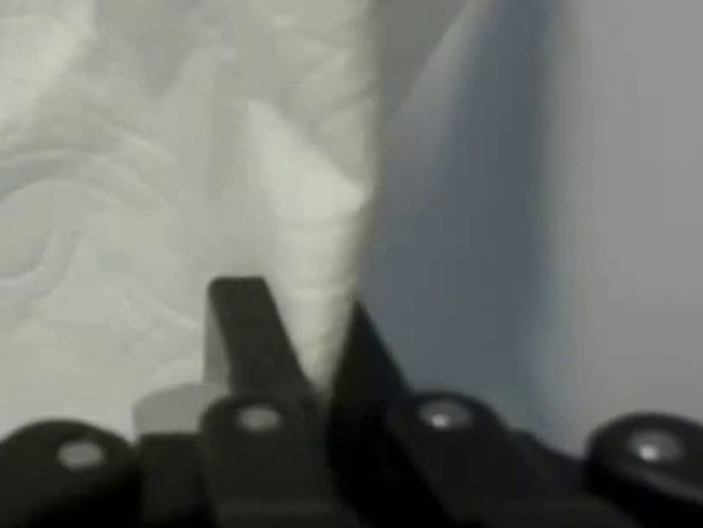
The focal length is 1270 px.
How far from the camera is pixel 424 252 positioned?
0.741 ft

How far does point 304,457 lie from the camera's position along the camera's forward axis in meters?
0.123

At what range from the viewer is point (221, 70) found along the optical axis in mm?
160

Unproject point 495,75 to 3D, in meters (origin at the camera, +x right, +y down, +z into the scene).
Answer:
(0.021, -0.029, 0.207)

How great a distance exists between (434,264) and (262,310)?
0.244 ft

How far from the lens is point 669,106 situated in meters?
0.214

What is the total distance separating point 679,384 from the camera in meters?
0.247

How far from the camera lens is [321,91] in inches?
5.96

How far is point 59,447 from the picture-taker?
0.118 m

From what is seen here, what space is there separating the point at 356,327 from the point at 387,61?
0.103 feet

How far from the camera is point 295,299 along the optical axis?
15.6 cm

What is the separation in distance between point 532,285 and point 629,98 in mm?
38

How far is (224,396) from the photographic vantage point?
138mm

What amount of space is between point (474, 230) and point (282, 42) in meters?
0.079

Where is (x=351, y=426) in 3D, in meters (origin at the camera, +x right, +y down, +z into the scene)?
(0.000, 0.018, 0.142)

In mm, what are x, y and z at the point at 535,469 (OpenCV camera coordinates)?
(16, 19, 126)
